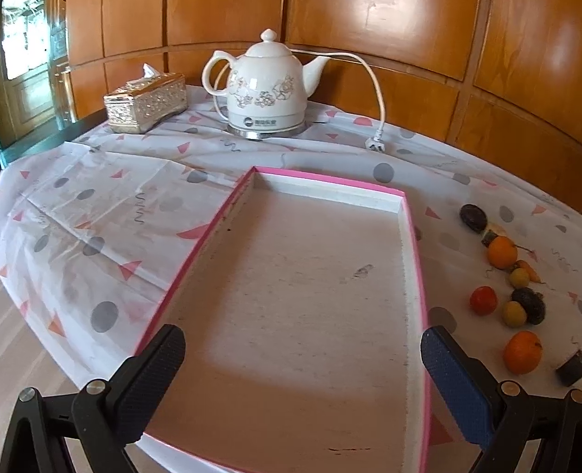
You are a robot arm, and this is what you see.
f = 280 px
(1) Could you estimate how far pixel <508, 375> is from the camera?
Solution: ~17.7 cm
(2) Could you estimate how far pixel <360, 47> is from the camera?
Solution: ~45.9 cm
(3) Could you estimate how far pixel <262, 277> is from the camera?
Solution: ~24.9 cm
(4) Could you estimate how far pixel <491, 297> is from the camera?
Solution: ~22.1 cm
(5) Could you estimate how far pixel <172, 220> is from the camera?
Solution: ~31.0 cm
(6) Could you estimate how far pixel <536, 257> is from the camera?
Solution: ~30.9 cm
